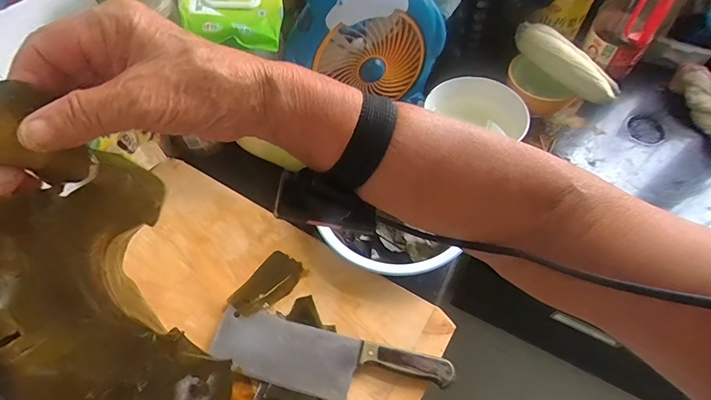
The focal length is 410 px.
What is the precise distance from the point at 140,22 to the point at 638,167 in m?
0.767

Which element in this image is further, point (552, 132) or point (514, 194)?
point (552, 132)

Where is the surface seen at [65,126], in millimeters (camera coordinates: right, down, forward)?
(-136, -35, 191)

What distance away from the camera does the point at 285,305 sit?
0.537 metres

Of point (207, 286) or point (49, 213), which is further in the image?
point (207, 286)

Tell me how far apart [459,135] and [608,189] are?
92 millimetres

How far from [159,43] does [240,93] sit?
43 millimetres

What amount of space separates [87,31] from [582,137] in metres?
0.746

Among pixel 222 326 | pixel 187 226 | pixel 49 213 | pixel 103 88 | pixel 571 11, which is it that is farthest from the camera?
pixel 571 11

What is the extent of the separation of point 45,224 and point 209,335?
13.24 inches

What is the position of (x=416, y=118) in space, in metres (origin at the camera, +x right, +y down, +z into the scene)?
(0.035, -0.047, 0.233)

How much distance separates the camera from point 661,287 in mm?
185

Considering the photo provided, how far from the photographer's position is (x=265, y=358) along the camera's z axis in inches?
19.15

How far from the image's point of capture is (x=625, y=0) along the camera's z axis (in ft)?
2.445

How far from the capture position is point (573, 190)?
0.233 metres

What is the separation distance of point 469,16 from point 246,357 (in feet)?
2.122

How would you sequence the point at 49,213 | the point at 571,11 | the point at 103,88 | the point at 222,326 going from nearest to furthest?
the point at 103,88, the point at 49,213, the point at 222,326, the point at 571,11

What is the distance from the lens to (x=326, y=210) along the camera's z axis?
0.927ft

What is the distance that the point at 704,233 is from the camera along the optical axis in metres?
0.202

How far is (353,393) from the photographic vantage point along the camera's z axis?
0.476 meters

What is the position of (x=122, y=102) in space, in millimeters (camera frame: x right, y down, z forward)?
(-108, -45, 190)

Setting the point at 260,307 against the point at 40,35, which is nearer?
the point at 40,35

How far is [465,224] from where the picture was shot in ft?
0.814
